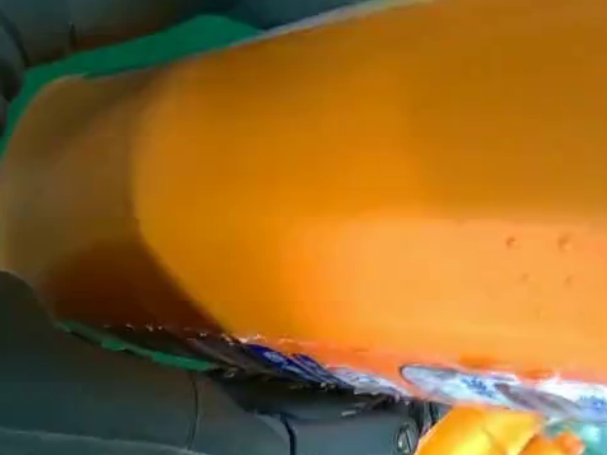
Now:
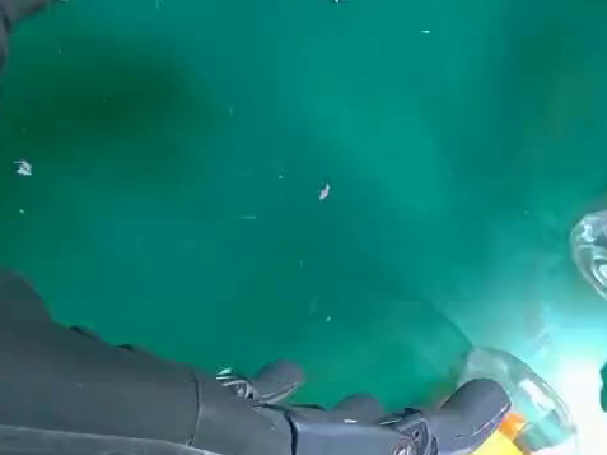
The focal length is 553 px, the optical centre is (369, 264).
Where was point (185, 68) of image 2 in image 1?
out of view
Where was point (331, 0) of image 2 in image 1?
out of view
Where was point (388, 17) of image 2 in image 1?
out of view
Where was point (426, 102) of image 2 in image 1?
out of view
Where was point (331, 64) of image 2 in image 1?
out of view
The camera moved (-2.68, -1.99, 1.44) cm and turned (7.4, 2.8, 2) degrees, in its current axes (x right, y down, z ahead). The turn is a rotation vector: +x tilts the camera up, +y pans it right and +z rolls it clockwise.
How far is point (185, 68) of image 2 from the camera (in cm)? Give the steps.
Same point in image 1: out of view, so can't triangulate
Depth by eye ≈ 16.9 cm
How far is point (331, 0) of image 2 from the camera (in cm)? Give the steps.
Same point in image 1: out of view, so can't triangulate
Depth by eye ≈ 18.4 cm
